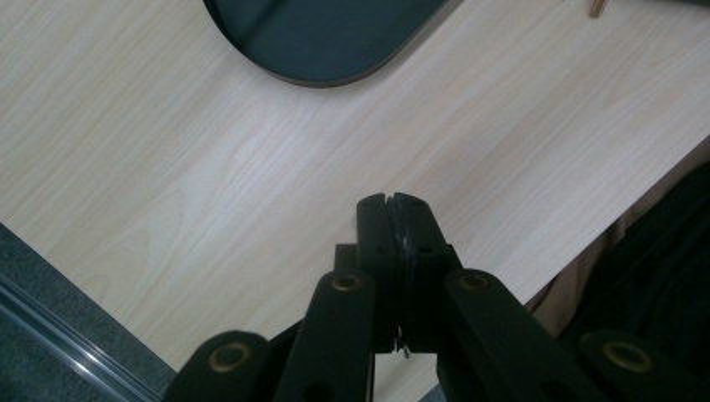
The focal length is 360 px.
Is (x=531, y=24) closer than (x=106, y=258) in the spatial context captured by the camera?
Yes

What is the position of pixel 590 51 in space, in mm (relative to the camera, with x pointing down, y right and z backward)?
(-109, 170, -261)

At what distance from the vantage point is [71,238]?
0.275 m

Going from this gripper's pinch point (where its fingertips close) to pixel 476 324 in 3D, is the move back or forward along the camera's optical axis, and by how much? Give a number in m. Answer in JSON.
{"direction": "back", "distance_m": 0.053}

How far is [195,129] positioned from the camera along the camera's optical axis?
265 mm

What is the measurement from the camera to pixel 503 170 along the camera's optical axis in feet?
0.892

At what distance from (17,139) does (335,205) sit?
238 millimetres

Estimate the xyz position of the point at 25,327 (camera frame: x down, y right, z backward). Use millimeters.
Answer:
(354, -924, -1013)

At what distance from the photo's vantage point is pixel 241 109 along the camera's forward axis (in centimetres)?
26.3

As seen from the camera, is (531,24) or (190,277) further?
(190,277)

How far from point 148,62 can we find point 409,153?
0.199 metres

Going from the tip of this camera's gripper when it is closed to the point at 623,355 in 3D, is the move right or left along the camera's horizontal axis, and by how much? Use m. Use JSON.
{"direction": "right", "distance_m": 0.032}

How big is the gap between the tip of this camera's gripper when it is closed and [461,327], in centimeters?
5.3

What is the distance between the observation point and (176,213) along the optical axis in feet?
0.897

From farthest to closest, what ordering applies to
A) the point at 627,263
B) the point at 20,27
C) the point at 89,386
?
the point at 89,386 > the point at 627,263 > the point at 20,27

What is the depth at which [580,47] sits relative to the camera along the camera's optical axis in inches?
10.25

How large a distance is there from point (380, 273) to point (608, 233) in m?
0.351

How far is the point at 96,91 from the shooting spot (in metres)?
0.261

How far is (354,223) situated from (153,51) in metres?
0.190

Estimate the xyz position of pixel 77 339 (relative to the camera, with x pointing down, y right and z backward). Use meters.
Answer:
(0.391, -0.786, -1.021)

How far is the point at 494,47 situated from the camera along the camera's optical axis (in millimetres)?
260

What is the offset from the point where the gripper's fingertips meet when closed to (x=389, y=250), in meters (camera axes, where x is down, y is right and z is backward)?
(0.004, -0.002, 0.030)

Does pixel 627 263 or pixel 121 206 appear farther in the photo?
pixel 627 263

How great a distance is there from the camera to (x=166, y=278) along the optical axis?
281 mm

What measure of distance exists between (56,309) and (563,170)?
1.275 metres

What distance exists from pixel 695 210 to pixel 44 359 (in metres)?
1.452

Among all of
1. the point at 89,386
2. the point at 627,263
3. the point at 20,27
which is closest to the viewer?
the point at 20,27
